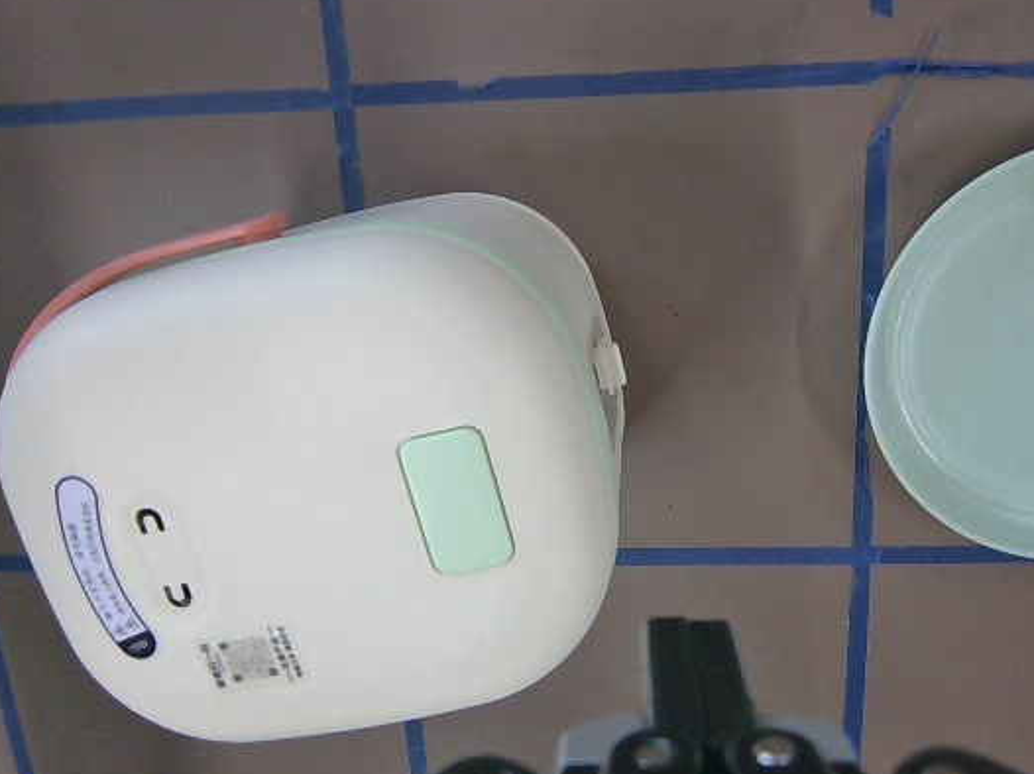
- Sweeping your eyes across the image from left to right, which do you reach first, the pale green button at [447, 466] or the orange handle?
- the orange handle
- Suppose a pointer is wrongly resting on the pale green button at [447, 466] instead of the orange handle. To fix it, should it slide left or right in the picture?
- left
